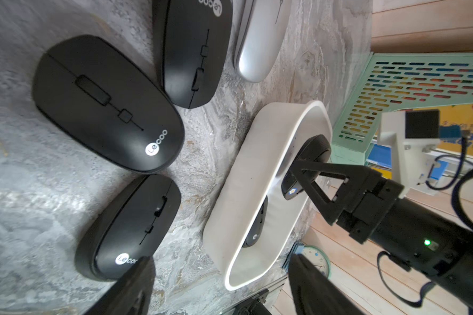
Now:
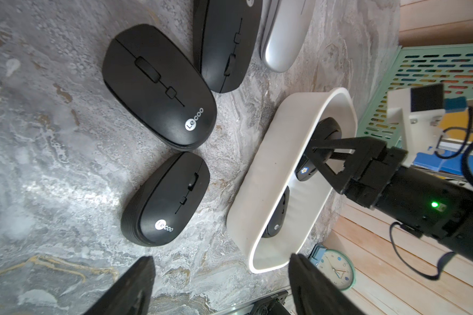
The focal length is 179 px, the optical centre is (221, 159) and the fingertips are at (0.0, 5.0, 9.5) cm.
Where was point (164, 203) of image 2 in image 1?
[126, 235]
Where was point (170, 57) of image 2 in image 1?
[123, 75]
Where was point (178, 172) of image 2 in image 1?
[142, 198]
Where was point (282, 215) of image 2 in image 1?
[260, 225]
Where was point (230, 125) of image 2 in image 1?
[203, 139]
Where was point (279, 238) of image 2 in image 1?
[258, 247]
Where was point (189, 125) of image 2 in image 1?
[150, 149]
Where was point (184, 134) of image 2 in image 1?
[145, 160]
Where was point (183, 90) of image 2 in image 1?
[140, 111]
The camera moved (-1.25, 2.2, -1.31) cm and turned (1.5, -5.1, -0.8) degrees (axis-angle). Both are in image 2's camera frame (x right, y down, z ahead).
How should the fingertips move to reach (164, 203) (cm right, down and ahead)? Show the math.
Match in image 1: (126, 235)
Lens distortion: small
Without the rotation = (126, 235) rotated by (-1.5, 5.1, 0.8) degrees = (144, 236)
Disparity in y = 236 - 203 = 33 px
Pixels from centre = 236 - 159 = 77 px
Depth = (focal length × move down - pixels from centre × move ahead) / disparity = (179 × 2.2 - 77 × (-1.31)) / 33 = (393.8 - (-100.87)) / 33 = 494.67 / 33 = 15.0 cm
Right of the camera ≈ -4.7 cm
Down from the camera ≈ 3.5 cm
From the fingertips = (right, down, depth) - fingertips = (-4.7, 3.5, 15.0) - (0.0, 5.0, 9.5) = (-4.7, -1.5, 5.5) cm
Between the fingers? no
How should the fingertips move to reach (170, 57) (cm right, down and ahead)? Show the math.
Match in image 1: (123, 75)
Lens distortion: small, but non-square pixels can throw off triangulation
Estimated depth ≈ 12.7 cm
Right of the camera ≈ -3.6 cm
Down from the camera ≈ -6.8 cm
From the fingertips = (right, down, depth) - fingertips = (-3.6, -6.8, 12.7) - (0.0, 5.0, 9.5) = (-3.6, -11.8, 3.2) cm
Between the fingers? no
